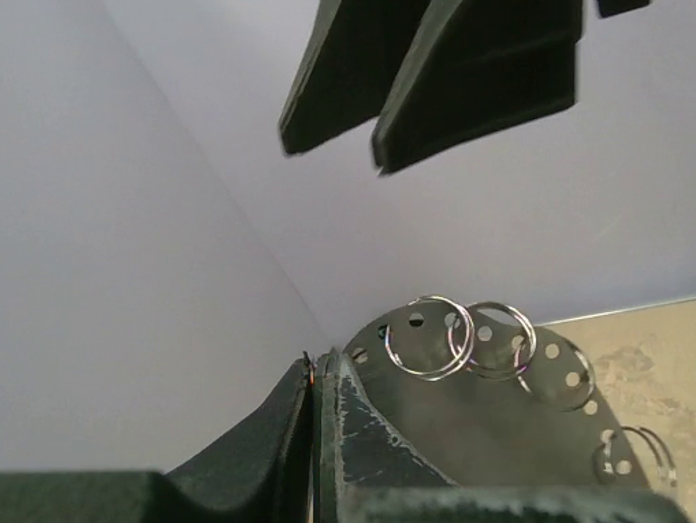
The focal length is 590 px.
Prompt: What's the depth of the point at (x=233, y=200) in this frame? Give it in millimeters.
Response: Roughly 1012 mm from the viewpoint.

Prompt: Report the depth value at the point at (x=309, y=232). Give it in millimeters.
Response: Looks like 995 mm.

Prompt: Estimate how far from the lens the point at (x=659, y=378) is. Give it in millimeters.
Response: The camera is 642 mm from the point at (x=659, y=378).

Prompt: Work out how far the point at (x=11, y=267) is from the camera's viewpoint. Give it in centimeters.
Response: Depth: 70.7 cm.

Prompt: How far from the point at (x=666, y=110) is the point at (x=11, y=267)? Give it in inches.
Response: I'd say 31.2 in.

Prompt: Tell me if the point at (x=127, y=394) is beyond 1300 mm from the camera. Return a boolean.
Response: False

